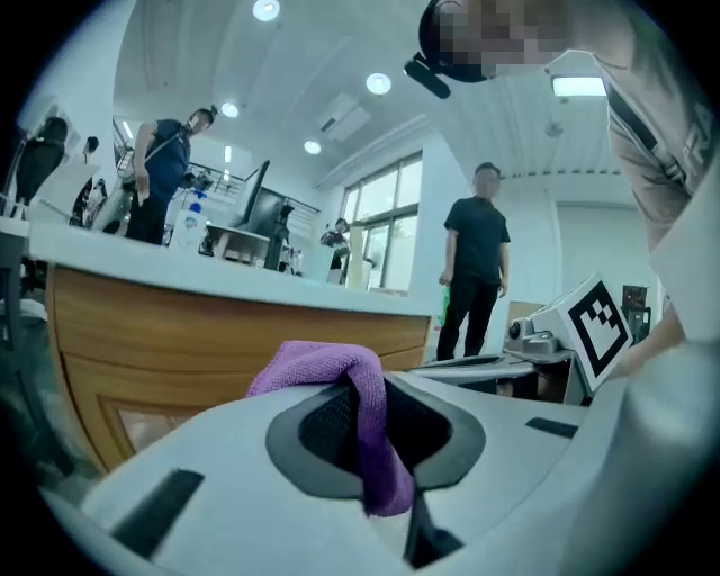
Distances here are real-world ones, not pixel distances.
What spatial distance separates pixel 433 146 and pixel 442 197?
1.530 meters

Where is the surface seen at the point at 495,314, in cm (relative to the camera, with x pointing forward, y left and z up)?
(206.7, -183.4, -38.4)

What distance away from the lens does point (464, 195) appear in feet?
8.472

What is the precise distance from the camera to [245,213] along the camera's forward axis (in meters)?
0.851

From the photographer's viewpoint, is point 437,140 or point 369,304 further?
point 437,140

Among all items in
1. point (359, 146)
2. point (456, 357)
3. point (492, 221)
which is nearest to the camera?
point (492, 221)

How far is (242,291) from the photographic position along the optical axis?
119 mm

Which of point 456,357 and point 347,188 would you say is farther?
point 347,188

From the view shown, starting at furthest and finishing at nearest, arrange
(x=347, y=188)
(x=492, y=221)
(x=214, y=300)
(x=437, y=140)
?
(x=347, y=188), (x=437, y=140), (x=492, y=221), (x=214, y=300)

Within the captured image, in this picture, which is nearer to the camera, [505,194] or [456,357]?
[456,357]

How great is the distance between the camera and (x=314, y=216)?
20.586 feet

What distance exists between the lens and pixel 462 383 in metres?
0.113

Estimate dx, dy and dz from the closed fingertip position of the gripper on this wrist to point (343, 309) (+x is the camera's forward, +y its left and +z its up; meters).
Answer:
(0.084, 0.034, 0.027)

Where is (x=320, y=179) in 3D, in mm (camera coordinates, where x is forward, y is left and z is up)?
(6017, 1843, 4325)

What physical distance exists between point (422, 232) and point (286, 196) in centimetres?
516.7

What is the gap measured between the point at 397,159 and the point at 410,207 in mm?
2016

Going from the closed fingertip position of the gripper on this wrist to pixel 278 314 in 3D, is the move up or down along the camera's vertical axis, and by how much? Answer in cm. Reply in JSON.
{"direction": "up", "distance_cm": 2.7}

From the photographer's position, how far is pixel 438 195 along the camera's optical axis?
2967 mm

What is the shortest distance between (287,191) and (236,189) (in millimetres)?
1796

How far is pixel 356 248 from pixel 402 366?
0.360 meters

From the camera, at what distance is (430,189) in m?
3.107

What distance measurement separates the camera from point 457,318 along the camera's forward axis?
43.75 inches

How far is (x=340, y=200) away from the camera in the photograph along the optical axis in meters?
5.691

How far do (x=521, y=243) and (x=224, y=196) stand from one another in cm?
748.9

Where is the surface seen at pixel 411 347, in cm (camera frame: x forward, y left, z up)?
(33.6, -9.3, -12.4)

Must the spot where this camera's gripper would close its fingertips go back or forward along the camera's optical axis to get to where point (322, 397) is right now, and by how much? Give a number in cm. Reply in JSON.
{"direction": "back", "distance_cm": 4.2}

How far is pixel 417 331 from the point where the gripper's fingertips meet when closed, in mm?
261
